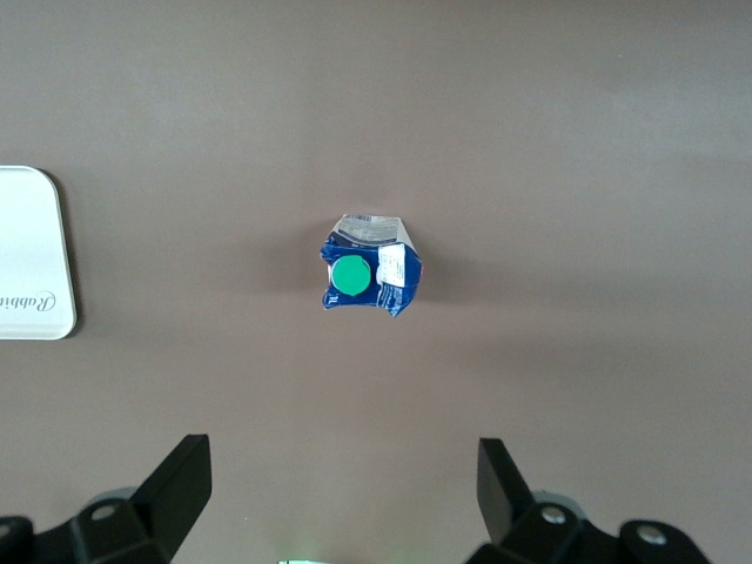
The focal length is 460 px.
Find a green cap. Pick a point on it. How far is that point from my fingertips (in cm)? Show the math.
Where the fingertips would meet: at (349, 449), depth ≈ 16.4 cm
Green cap: at (350, 270), depth ≈ 37.6 cm
Ahead = object depth − fingertip depth = 37.6 − 16.4 = 21.2 cm
Right of the fingertips ≈ -1.3 cm
Down from the fingertips ≈ -7.0 cm
Distance = √(ahead² + right² + down²) = √(21.2² + (-1.3)² + (-7.0)²) = 22.4 cm
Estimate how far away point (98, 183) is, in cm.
54.8
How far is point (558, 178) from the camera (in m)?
0.538
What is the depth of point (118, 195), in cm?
55.1
